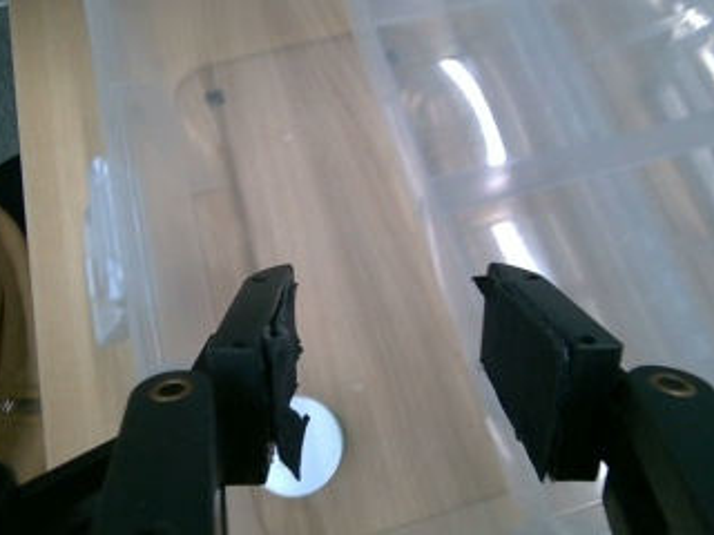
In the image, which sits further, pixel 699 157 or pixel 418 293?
pixel 699 157

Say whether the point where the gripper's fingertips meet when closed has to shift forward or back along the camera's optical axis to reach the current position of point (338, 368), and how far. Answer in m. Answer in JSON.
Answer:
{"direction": "forward", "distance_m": 0.154}

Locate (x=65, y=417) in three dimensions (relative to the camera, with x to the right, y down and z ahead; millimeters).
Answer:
(-157, 81, 257)

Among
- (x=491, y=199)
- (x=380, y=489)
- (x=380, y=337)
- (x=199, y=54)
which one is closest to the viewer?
(x=380, y=489)

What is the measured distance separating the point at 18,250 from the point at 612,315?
371 millimetres

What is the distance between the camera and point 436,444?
25.5 cm

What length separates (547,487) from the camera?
250 millimetres

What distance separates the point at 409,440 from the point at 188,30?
30.9 cm

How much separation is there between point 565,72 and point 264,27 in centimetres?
21.0

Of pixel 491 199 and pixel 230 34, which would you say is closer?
pixel 491 199

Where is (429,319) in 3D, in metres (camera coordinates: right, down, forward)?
(0.041, 0.030, 0.276)

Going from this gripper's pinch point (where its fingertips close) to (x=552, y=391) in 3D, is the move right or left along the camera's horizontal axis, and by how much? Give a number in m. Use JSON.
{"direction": "right", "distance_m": 0.022}

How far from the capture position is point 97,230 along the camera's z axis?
22.7cm

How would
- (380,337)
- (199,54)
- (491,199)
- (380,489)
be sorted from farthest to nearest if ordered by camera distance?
(199,54) > (491,199) > (380,337) > (380,489)

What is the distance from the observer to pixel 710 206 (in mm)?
302

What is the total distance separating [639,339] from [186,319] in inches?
10.13

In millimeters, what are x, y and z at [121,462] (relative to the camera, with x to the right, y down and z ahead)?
(-27, 22, 54)

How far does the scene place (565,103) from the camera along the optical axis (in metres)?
0.323

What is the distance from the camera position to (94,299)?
0.222 metres

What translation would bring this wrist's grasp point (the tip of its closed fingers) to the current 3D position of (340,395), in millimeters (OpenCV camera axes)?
(-16, 63, 150)

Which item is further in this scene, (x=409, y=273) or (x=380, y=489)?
(x=409, y=273)

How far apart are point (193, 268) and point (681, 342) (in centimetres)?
28.4

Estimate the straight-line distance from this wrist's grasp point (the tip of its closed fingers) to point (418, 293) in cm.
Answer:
17.1

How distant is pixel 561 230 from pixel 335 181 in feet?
0.460

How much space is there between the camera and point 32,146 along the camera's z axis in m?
0.309

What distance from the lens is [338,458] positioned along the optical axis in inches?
9.75

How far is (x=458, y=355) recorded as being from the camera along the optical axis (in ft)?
0.885
